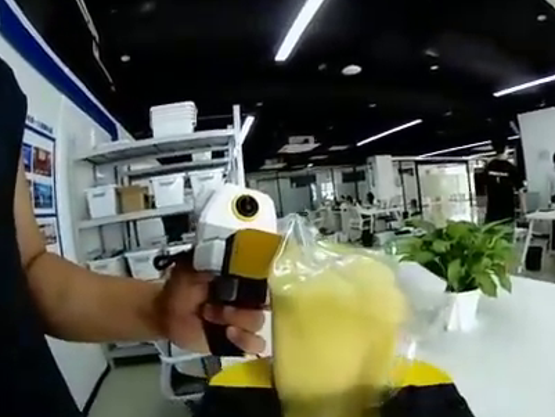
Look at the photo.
Can you see whether the spot at x=492, y=21 or the spot at x=490, y=230 is farther from the camera?

the spot at x=492, y=21

Straight-line distance, the spot at x=478, y=74 to the spot at x=490, y=230? Measure in m.

approx. 3.70 metres

the spot at x=497, y=69 or the spot at x=500, y=352 nearer to camera

the spot at x=500, y=352

The spot at x=478, y=74 closer than the spot at x=87, y=184? Answer yes or no.

no

How far apart are the spot at x=500, y=352 and the spot at x=540, y=259 in real space, point to point? Measure in m.

approx. 3.20 metres

